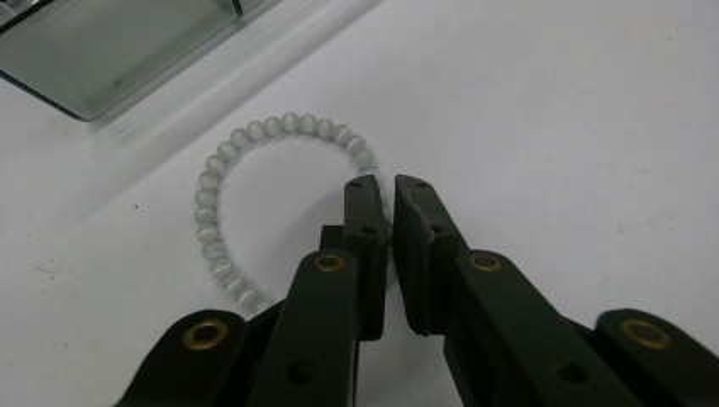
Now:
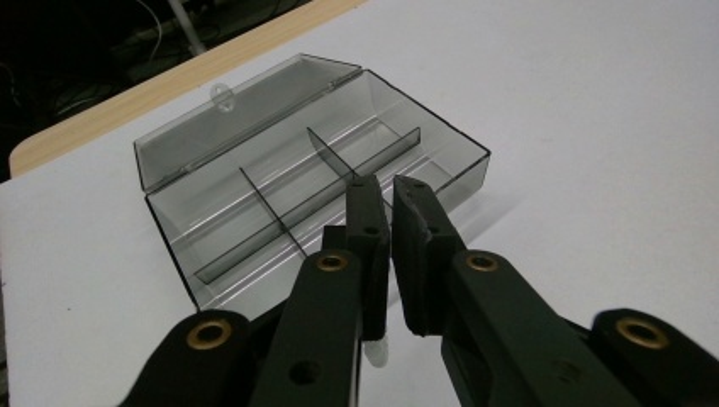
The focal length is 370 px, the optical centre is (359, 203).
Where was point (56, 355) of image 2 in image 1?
out of view
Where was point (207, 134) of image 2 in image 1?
out of view
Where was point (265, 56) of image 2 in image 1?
out of view
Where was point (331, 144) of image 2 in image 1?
out of view
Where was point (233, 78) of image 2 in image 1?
out of view
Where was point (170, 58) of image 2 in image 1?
out of view
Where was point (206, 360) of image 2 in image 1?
on the gripper
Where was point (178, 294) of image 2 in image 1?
out of view
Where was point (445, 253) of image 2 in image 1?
on the gripper
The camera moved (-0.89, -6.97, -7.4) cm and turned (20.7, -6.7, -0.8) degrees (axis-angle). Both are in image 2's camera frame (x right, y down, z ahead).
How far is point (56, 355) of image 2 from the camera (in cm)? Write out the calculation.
In image 1: out of view, so can't triangulate
Estimated depth ≈ 22.5 cm
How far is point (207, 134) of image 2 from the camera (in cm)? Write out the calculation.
In image 1: out of view, so can't triangulate
Estimated depth ≈ 32.3 cm
